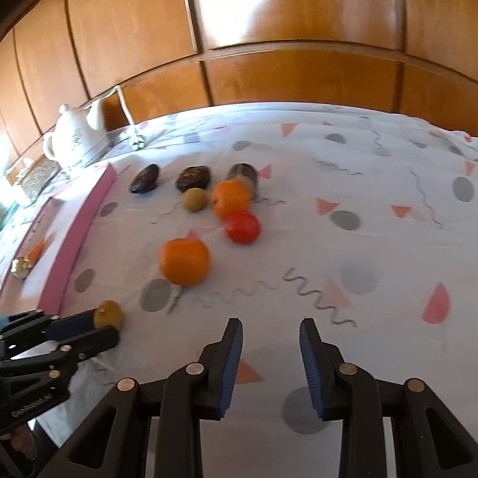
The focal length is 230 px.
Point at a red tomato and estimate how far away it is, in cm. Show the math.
Pixel: (242, 227)
Edges: (233, 214), (252, 242)
Size in the image = √((252 − 233)² + (242 − 214)²) = 34 px
Real size ≈ 2.9 cm
Depth = focal length × real size ÷ size in the image = 230 × 2.9 ÷ 34 = 19.6 cm
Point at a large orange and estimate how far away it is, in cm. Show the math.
Pixel: (184, 259)
Edges: (184, 238), (184, 286)
Size in the image = 286 − 238 = 48 px
Real size ≈ 3.6 cm
Depth = focal length × real size ÷ size in the image = 230 × 3.6 ÷ 48 = 17.2 cm
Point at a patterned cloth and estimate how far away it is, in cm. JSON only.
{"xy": [398, 237], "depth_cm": 19.3}
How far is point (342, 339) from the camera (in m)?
0.14
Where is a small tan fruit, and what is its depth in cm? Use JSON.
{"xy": [195, 198], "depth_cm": 22.8}
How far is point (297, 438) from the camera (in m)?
0.11
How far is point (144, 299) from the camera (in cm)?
17.4
